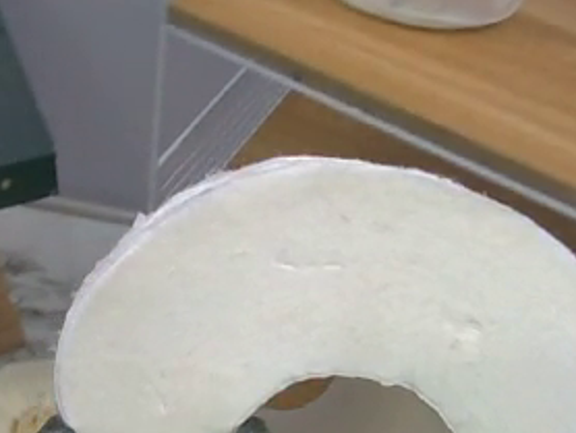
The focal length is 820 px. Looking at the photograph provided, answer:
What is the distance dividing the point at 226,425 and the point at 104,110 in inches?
25.49

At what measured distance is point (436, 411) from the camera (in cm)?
15.1

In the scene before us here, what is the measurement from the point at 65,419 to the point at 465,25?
0.951 ft

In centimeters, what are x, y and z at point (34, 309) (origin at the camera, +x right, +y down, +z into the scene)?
(-23.4, 8.5, 72.7)

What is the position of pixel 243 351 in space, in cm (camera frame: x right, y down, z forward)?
(-0.7, 2.2, 13.2)

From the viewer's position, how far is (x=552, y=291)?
13.8 centimetres

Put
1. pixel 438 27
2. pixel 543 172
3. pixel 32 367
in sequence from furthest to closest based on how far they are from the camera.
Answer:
pixel 32 367, pixel 438 27, pixel 543 172

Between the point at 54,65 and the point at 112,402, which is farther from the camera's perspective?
the point at 54,65

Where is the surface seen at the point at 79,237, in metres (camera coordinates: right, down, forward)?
(-0.205, 0.020, 0.789)

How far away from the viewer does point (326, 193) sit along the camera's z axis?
0.432ft

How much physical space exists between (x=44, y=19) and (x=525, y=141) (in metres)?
0.480

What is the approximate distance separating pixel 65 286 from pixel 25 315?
4.8 cm

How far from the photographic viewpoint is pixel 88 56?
707 millimetres

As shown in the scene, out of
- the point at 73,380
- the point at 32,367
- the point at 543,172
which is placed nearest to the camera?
the point at 73,380

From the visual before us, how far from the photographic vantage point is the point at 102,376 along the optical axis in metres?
0.130

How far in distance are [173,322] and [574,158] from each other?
241 mm

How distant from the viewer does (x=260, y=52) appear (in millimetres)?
350

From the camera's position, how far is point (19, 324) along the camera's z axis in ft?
2.297

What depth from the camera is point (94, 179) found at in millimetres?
809

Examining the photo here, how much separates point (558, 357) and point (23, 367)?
49.1 centimetres

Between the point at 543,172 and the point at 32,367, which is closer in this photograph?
the point at 543,172

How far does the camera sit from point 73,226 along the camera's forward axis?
79.6 cm

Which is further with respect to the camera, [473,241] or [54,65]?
[54,65]
